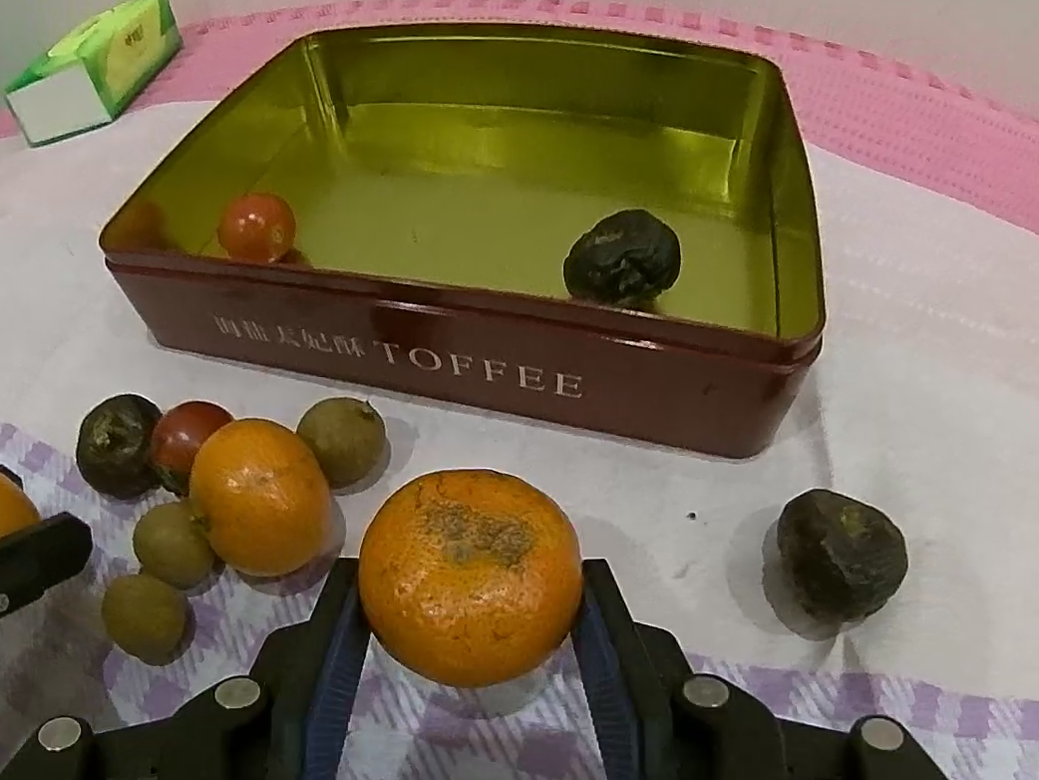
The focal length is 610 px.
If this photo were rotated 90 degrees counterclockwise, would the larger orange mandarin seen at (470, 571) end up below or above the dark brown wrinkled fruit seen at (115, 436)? above
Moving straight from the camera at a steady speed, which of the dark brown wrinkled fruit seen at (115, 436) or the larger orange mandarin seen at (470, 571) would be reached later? the dark brown wrinkled fruit
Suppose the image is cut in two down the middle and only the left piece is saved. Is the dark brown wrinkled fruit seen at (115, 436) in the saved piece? yes
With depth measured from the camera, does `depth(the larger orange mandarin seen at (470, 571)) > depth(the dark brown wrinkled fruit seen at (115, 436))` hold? no
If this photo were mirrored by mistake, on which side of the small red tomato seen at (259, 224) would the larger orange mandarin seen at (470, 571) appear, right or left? left
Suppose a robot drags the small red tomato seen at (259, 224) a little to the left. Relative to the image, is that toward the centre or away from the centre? away from the centre
